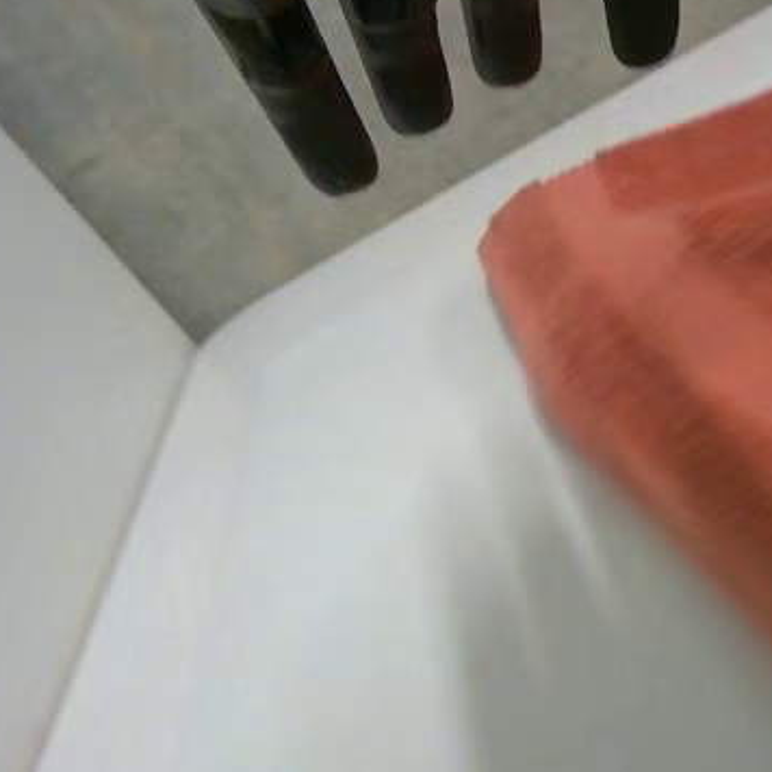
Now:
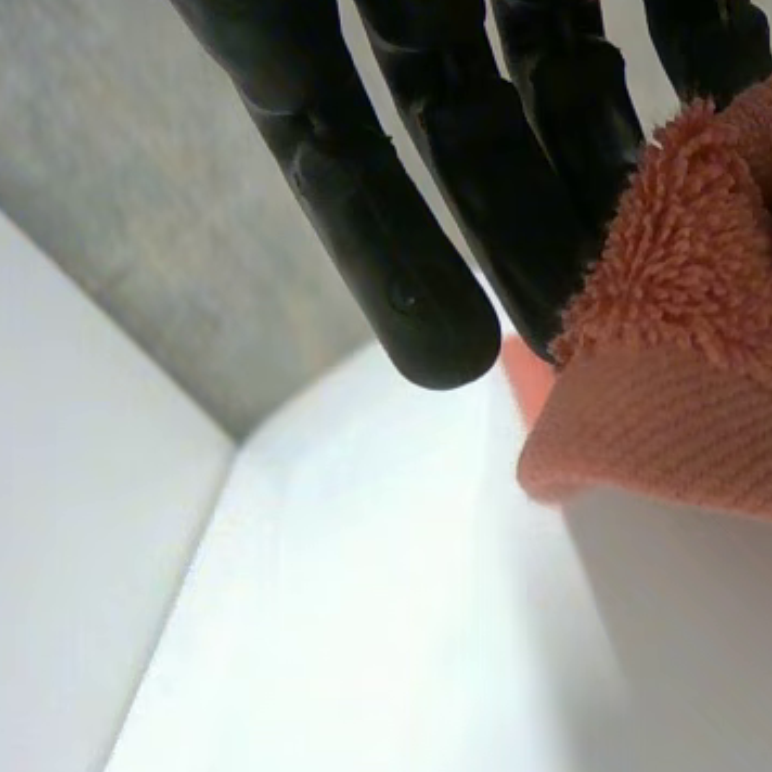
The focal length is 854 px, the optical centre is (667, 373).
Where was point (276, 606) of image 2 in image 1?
[256, 483]
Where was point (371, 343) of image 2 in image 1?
[333, 257]
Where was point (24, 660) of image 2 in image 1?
[18, 515]
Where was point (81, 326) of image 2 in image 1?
[48, 213]
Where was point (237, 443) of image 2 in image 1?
[197, 345]
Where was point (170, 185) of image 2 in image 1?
[142, 82]
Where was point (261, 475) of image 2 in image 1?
[225, 373]
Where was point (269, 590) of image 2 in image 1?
[247, 471]
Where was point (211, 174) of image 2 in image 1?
[185, 75]
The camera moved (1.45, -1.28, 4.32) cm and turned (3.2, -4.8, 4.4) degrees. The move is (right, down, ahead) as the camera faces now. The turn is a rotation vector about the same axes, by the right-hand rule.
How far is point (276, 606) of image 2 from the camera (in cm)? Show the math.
In image 1: (256, 483)
Lens distortion: small
Corrected for the turn = (256, 483) rotated by (-3.2, 4.8, -4.4) degrees = (348, 555)
Shift in x = 348 - 276 = 72 px
Pixels from centre = 348 - 667 = -319 px
Depth = (focal length × move right - pixels from centre × move ahead) / shift = (854 × 1.45 - (-319) × 4.32) / 72 = (1238.3 - (-1378.08)) / 72 = 2616.38 / 72 = 36.3 cm
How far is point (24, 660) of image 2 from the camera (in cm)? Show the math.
In image 1: (18, 515)
Lens distortion: too large to triangulate
Estimated depth ≈ 33.4 cm
